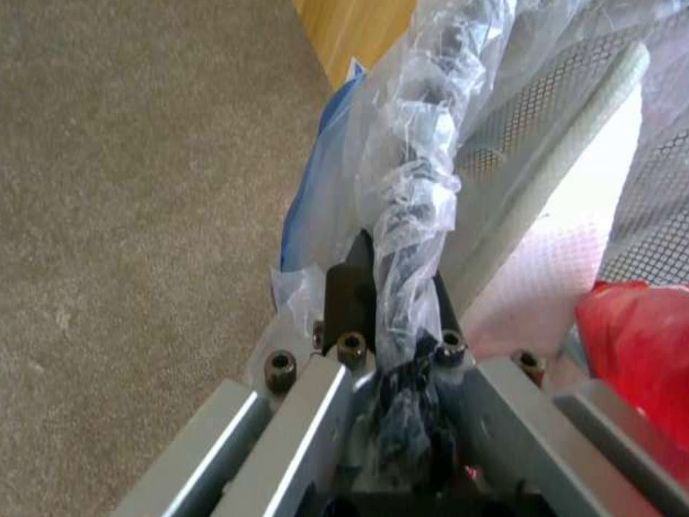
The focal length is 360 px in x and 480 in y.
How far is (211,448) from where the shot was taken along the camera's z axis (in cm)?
7.2

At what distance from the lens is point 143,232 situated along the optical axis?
408 millimetres

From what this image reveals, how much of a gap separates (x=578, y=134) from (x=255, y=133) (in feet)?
1.389

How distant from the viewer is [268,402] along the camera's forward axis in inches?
3.48

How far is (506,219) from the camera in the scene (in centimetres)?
16.7

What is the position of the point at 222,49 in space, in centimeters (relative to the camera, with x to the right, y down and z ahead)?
(-17.6, -22.7, 51.6)

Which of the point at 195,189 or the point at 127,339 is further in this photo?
the point at 195,189

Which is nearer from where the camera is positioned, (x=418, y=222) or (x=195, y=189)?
(x=418, y=222)

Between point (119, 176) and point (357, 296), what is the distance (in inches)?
16.06

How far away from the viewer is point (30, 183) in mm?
375

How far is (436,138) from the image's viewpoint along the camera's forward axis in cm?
11.4

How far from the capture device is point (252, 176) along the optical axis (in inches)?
19.03

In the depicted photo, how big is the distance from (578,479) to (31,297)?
45.5cm

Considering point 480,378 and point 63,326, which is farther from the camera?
point 63,326

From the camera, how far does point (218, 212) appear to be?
45.0 cm

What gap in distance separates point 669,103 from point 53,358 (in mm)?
500

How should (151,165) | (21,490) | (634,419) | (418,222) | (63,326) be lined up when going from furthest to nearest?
(151,165) > (63,326) > (21,490) > (418,222) > (634,419)

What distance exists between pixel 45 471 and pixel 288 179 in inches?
13.81

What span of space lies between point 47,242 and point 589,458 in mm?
467

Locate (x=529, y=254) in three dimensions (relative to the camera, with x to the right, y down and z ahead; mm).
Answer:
(87, -1, 167)

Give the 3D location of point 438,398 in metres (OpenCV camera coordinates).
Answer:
(0.027, 0.030, 0.101)

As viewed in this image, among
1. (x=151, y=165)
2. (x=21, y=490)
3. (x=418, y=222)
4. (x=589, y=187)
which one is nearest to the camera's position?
(x=418, y=222)

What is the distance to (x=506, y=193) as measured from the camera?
0.563 feet
